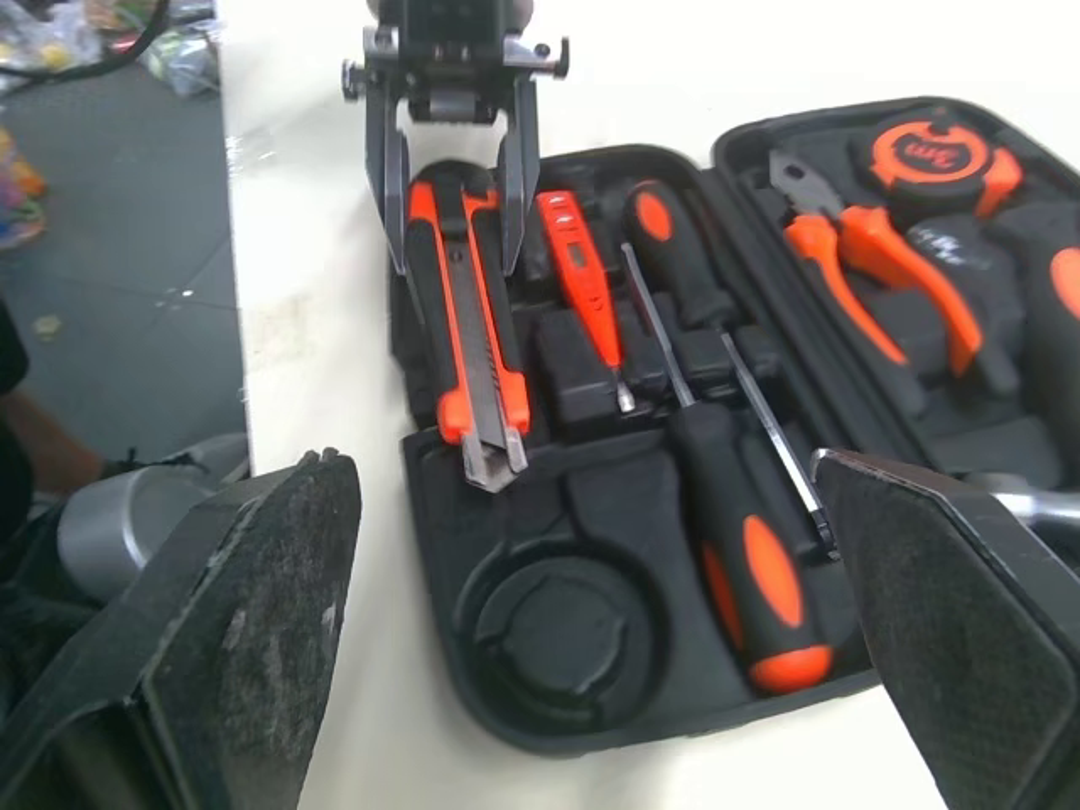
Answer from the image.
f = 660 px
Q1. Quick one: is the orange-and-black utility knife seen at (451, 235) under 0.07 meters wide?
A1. Yes.

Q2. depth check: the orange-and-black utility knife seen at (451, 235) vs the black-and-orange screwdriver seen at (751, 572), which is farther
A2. The orange-and-black utility knife.

